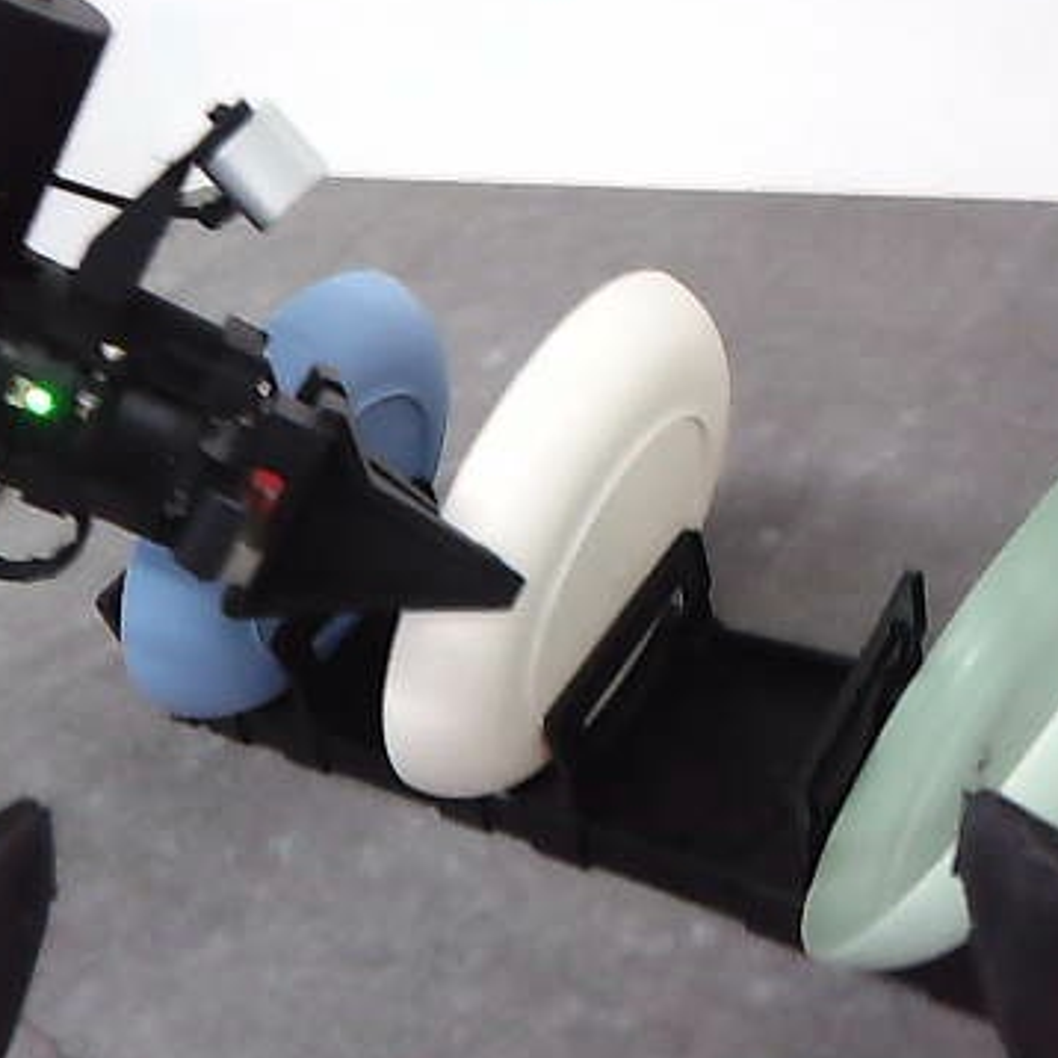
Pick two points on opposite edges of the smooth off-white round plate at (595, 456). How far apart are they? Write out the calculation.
Real span ≈ 19.1 cm
Edge pixels: (396, 771), (703, 308)
Span in pixels = sqrt((703 - 396)^2 + (771 - 308)^2) = 556 px
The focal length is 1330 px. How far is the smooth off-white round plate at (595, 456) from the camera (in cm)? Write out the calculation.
Depth = focal length * real span / span in pixels = 1330 * 19.1 / 556 = 45.7 cm
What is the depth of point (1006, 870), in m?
0.110
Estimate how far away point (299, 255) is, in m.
1.010
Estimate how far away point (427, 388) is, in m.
0.557
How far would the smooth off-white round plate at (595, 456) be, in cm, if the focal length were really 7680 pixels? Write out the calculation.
Depth = focal length * real span / span in pixels = 7680 * 19.1 / 556 = 263.8 cm
